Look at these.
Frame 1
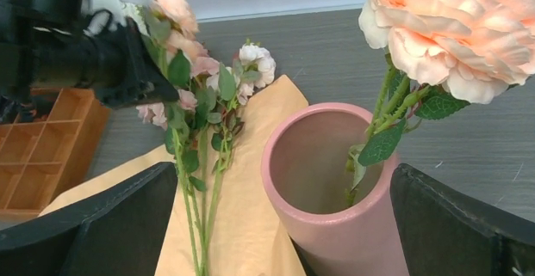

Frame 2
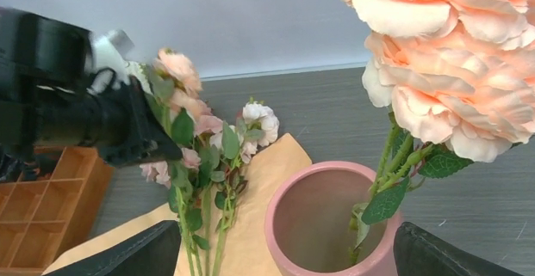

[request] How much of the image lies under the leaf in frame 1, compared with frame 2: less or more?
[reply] more
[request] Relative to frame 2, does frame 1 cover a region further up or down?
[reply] down
